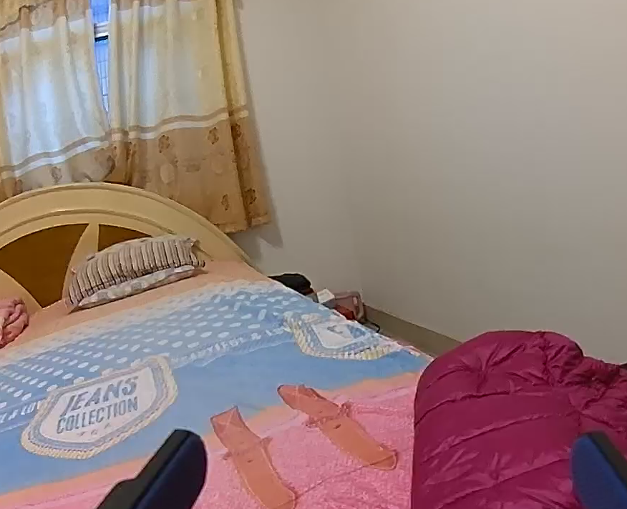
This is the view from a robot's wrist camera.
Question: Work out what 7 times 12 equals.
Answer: 84

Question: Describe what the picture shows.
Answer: A bedroom with a bed covered in a blue and pink printed sheet, a pillow near the wooden headboard, patterned curtains at the window, and a puffy magenta item in front, with dark gripper fingers at the bottom edge.

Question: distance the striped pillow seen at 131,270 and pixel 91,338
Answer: 0.53 m

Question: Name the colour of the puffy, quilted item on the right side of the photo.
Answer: Dark pink or magenta

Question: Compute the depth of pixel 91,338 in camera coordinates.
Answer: 1.13 m

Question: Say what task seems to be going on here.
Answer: Possibly tidying the bed or handling the puffy magenta item

